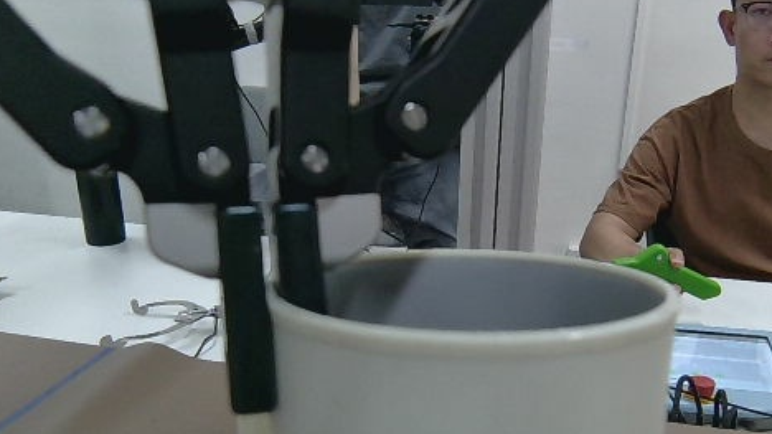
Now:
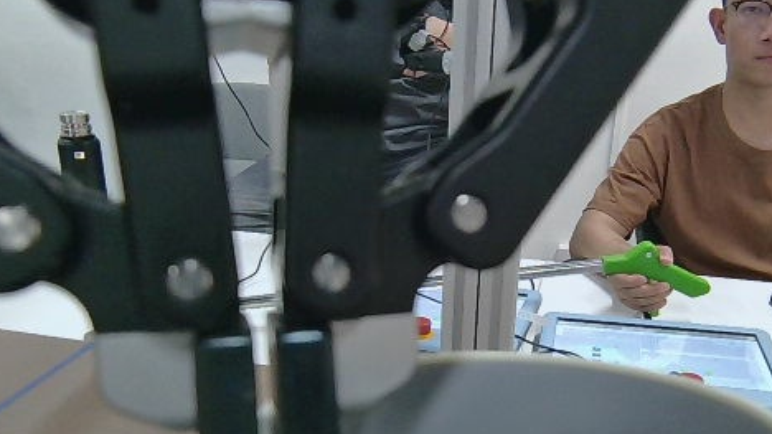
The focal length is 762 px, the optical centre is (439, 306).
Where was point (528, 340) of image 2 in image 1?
hidden
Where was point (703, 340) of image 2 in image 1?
[714, 342]
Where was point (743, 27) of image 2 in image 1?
[753, 28]
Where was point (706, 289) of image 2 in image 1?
[717, 291]
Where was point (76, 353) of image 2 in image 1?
[94, 359]
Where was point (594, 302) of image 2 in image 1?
hidden
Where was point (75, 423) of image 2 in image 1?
[94, 428]
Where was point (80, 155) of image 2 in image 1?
hidden
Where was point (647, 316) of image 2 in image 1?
hidden
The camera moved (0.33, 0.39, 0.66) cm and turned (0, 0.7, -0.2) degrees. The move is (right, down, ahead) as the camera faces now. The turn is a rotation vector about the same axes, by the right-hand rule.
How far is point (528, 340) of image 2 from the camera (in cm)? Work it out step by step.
In image 1: hidden, so can't triangulate
Depth by eye ≈ 100.1 cm
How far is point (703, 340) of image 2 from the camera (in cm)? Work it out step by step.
In image 1: (714, 342)
Lens distortion: small
With the camera's turn undone = (714, 342) rotated by (0, -0.7, 0.2) degrees = (703, 343)
Parallax in y = 343 - 340 = 3 px, too small to triangulate
Depth by eye ≈ 100.3 cm
